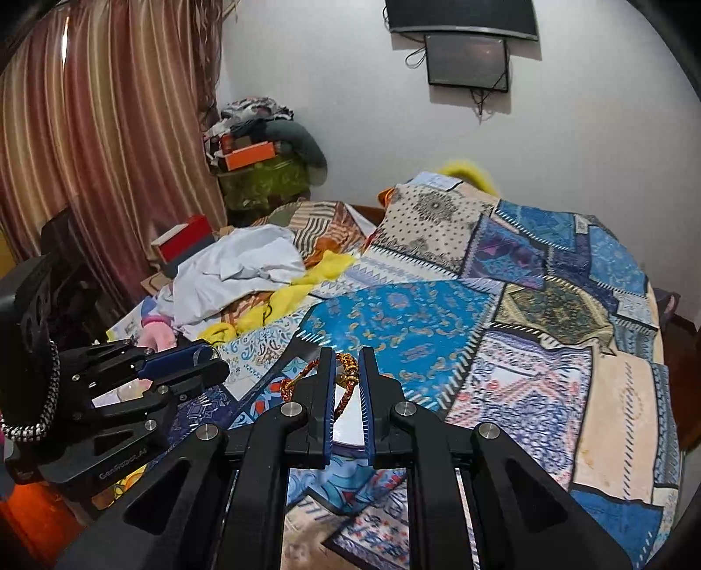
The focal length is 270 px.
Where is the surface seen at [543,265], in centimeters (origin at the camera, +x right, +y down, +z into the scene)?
(47.6, -5.8, 50.9)

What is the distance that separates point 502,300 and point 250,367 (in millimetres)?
419

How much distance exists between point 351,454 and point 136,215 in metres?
1.761

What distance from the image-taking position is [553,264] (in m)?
0.499

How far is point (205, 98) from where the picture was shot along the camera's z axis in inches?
57.36

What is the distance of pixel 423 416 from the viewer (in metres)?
0.073

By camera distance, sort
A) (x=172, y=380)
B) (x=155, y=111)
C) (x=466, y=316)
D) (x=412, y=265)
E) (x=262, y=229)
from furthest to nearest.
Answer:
(x=155, y=111), (x=262, y=229), (x=412, y=265), (x=466, y=316), (x=172, y=380)

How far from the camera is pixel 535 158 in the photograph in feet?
3.186

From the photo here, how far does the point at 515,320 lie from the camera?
35.8cm

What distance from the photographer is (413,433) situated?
2.65 inches

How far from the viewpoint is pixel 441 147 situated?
1227 mm

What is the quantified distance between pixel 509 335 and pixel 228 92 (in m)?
2.357

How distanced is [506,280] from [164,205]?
1840 millimetres

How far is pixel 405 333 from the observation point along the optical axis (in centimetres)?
34.9

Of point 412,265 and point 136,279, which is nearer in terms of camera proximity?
point 412,265

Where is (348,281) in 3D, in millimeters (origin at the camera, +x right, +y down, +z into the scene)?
(16, -19, 578)

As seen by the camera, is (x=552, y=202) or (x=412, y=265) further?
(x=552, y=202)
